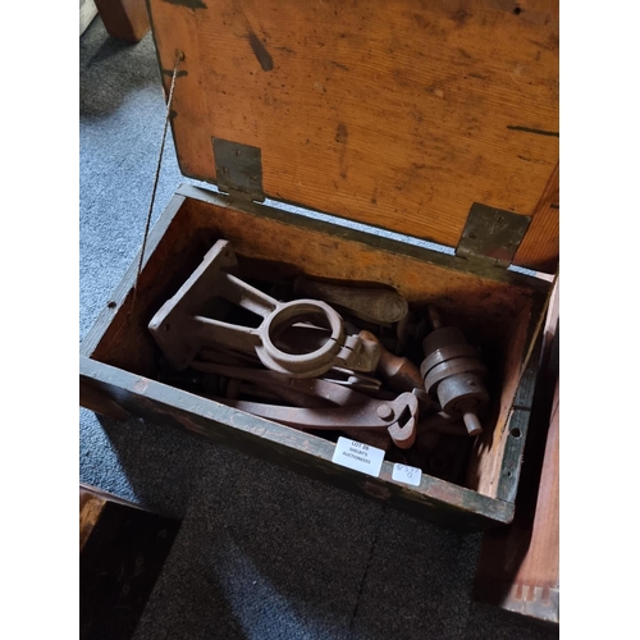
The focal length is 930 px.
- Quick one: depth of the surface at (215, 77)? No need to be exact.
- about 34 inches
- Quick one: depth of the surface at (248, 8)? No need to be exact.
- about 32 inches
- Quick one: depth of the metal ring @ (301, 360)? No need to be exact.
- about 35 inches
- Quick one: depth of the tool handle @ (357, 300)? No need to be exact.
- about 40 inches
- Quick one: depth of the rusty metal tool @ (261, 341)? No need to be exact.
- about 37 inches
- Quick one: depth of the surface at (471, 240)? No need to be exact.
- about 36 inches
